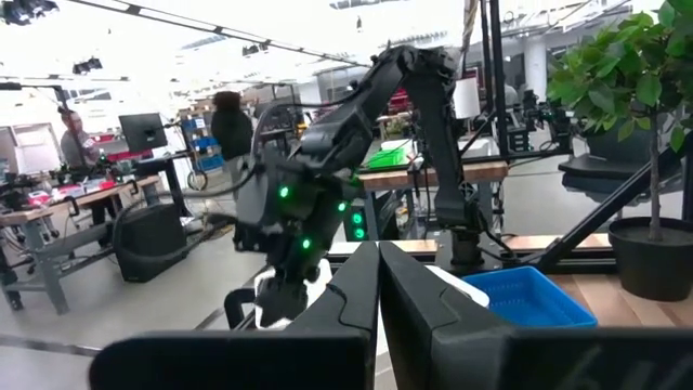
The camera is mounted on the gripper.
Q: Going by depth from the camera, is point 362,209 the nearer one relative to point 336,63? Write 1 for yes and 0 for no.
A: 1
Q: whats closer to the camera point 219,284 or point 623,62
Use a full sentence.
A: Out of point 219,284 and point 623,62, closest to the camera is point 623,62.
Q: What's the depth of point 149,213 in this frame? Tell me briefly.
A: The depth of point 149,213 is 311cm.
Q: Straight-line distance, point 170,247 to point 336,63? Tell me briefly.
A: The 3D distance between point 170,247 and point 336,63 comes to 337cm.
